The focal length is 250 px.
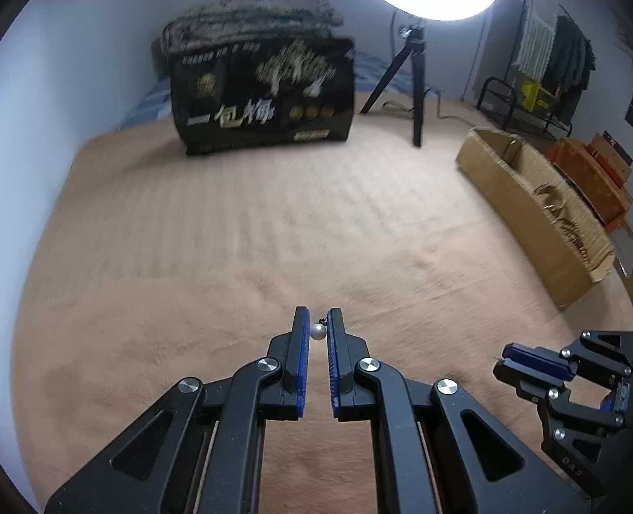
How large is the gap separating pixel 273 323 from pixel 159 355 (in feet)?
0.298

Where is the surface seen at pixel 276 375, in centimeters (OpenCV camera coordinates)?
(-1.3, 3.9, 7.6)

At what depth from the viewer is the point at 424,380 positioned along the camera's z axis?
0.153 metres

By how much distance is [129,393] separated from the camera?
128 millimetres

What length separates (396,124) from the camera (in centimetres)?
38.8

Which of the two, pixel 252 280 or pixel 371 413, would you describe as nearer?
pixel 371 413

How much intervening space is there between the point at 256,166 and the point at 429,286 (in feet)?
0.749

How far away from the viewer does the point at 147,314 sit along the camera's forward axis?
0.547 feet

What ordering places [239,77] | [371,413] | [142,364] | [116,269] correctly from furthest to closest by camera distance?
[239,77] → [116,269] → [142,364] → [371,413]

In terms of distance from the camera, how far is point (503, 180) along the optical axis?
9.03 inches

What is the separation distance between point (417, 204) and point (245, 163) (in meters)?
0.207

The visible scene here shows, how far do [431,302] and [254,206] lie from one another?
0.184m

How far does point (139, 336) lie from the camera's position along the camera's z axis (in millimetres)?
155

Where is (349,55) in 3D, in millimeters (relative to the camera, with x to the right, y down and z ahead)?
(42, -253, 244)

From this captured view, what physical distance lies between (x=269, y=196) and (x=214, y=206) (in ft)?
0.190

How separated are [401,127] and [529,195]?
0.259m

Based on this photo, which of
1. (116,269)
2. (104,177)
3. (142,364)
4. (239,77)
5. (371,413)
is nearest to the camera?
(371,413)

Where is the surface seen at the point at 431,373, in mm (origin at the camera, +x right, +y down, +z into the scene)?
(83, 84, 156)

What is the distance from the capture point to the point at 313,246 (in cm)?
21.6

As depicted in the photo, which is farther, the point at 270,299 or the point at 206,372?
the point at 270,299

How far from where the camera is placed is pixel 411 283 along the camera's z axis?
0.199m

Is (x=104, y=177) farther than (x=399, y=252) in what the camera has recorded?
Yes

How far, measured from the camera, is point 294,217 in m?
0.235
